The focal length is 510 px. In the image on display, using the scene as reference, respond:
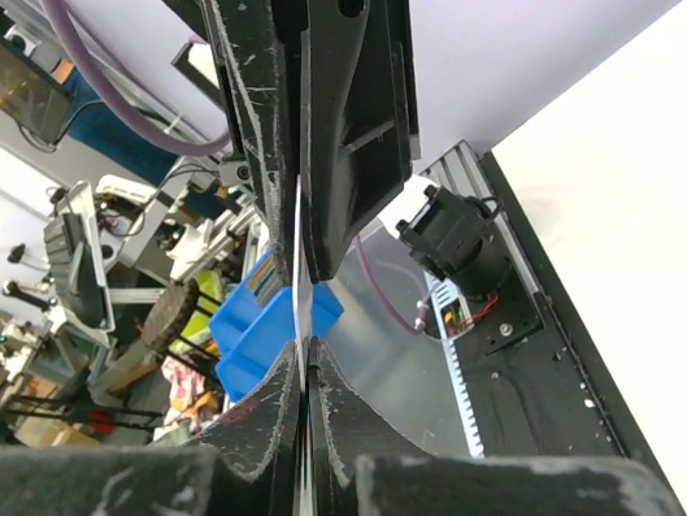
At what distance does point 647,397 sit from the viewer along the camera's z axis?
426 millimetres

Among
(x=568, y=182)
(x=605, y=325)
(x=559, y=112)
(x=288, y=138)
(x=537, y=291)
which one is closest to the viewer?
(x=288, y=138)

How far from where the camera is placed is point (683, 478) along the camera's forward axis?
14.82 inches

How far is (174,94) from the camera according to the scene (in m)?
0.755

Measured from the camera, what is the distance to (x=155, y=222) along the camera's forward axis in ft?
2.619

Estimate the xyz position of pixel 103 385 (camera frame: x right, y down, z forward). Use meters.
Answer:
(-1.728, 0.914, 3.530)

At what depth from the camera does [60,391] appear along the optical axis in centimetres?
328.1

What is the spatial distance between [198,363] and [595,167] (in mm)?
1939

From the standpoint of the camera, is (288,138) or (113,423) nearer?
(288,138)

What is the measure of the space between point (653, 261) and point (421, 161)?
0.448 m

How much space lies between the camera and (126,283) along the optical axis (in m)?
3.313

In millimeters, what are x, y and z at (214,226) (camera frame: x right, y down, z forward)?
(-381, -91, 1495)

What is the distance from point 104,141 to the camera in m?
1.449

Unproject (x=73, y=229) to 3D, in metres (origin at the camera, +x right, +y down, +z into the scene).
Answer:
(-0.337, -0.036, 0.619)

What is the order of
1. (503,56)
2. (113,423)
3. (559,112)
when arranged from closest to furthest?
(559,112) → (503,56) → (113,423)

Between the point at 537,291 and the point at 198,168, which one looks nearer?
the point at 537,291

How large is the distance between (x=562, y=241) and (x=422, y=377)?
0.226 meters

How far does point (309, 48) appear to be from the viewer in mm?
140

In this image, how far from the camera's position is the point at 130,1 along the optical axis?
679mm

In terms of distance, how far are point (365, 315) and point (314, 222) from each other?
2.161ft

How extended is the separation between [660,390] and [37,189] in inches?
143.81

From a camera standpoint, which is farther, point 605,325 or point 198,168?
point 198,168

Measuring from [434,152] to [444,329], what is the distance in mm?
350
